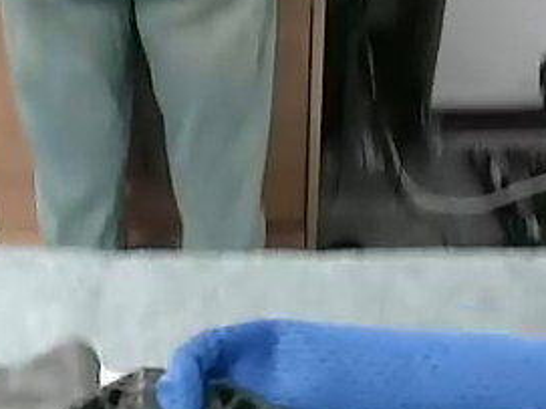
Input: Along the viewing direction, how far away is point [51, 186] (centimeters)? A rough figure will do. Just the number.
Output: 120
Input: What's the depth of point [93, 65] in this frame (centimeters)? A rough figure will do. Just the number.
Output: 110
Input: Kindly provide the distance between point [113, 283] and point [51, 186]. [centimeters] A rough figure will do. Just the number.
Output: 61
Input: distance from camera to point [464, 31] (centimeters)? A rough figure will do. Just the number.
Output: 194
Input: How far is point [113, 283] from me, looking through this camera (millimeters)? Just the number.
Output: 626
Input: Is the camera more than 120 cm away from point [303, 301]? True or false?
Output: false
